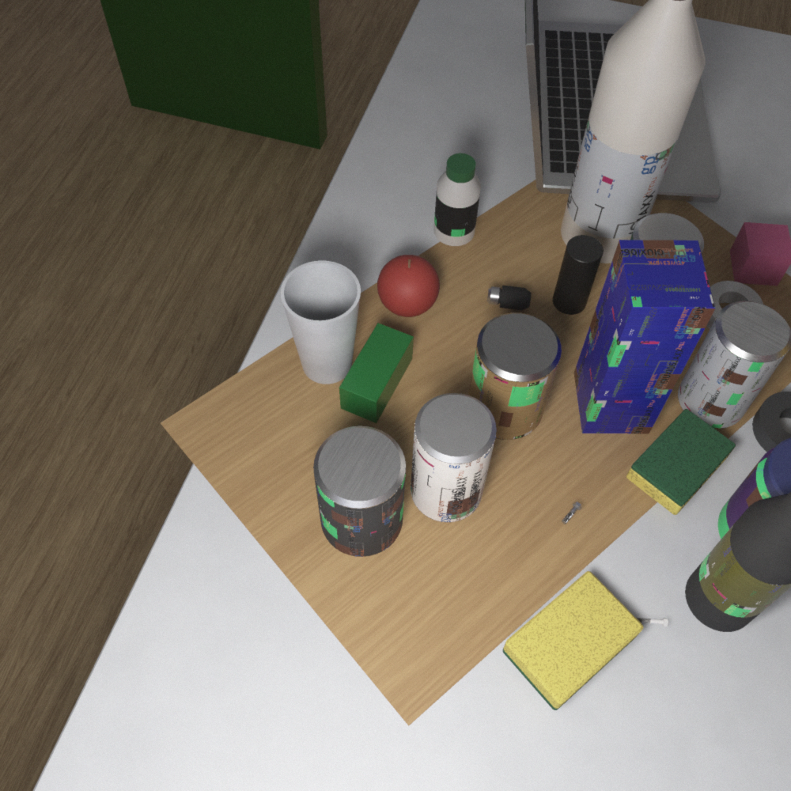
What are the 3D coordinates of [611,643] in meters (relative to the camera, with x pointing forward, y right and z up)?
(0.708, 0.175, -0.201)

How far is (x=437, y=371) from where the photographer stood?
87.7 centimetres

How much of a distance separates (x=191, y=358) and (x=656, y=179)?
1284mm

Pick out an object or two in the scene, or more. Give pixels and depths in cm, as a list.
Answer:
- cube (761, 254): 90.5 cm
- bolt (572, 512): 79.0 cm

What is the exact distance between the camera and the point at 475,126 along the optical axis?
106.9cm

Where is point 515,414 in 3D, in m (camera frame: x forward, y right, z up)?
(0.792, 0.109, -0.018)

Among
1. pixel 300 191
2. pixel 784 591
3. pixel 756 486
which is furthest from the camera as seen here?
pixel 300 191

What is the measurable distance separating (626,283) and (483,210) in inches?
13.38

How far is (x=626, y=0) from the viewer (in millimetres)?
2645

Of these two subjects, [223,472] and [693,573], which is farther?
[223,472]

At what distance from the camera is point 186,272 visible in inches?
80.91

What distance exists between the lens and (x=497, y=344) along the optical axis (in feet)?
2.494

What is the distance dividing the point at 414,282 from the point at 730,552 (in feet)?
1.274

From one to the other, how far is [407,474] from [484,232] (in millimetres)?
316

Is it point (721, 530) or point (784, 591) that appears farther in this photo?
point (721, 530)

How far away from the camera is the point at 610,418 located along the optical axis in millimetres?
817

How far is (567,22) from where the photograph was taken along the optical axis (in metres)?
1.161

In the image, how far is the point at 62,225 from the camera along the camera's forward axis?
6.978ft
